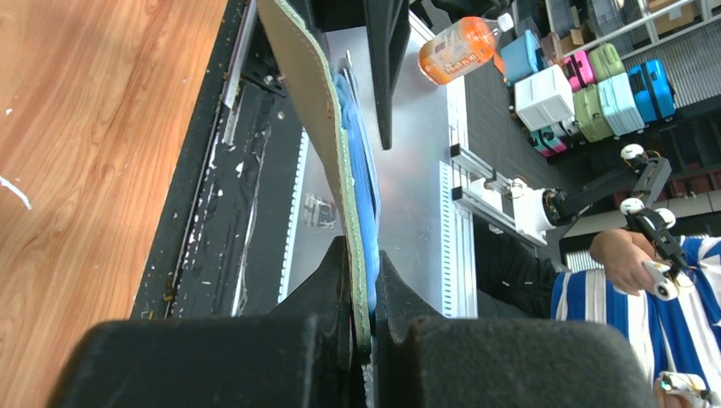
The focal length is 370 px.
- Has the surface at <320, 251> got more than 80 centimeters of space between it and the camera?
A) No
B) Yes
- A
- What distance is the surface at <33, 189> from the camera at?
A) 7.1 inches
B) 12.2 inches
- B
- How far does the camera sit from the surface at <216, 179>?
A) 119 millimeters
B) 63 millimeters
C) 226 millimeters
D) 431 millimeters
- D
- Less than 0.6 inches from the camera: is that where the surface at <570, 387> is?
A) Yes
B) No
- B
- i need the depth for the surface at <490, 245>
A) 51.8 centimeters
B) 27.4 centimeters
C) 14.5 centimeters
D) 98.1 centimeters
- D
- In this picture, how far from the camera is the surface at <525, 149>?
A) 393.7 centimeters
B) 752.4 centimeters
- A
